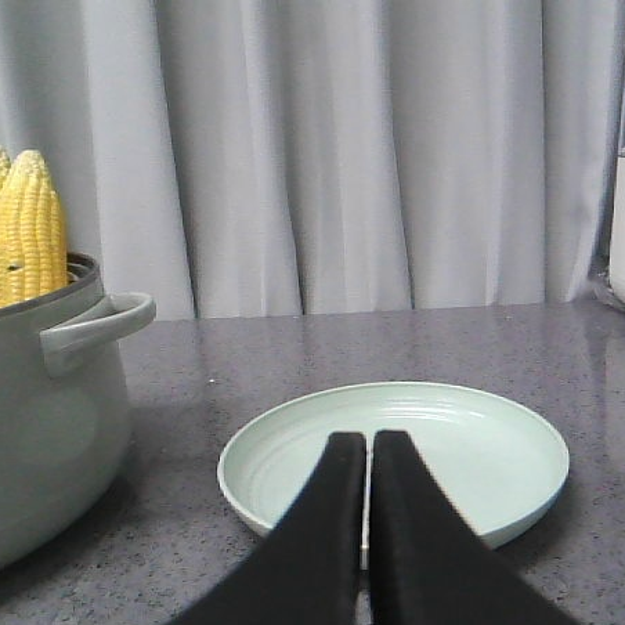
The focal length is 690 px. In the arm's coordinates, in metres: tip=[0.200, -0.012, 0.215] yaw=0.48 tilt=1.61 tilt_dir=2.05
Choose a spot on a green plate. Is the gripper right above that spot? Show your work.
Green plate: at (481, 448)
Spot straight below the gripper: below the picture
Error right in the picture: about 0.062 m
Error up in the picture: about 0.271 m
Picture right, in the arm's axes = (cos(yaw), sin(yaw)) = (cos(0.48), sin(0.48)) = (0.887, 0.462)
Picture up, in the arm's axes = (-sin(yaw), cos(yaw)) = (-0.462, 0.887)
Move = error right * picture right + error up * picture up = 0.062 * (0.887, 0.462) + 0.271 * (-0.462, 0.887) = (-0.070, 0.269) m
Target = tip + move = (0.200, -0.012) + (-0.070, 0.269) = (0.130, 0.257) m
Distance to move = sqrt((-0.070)^2 + 0.269^2) = 0.278 m
Lined up (within 0.02 m)? 0.278 >= 0.02, so no
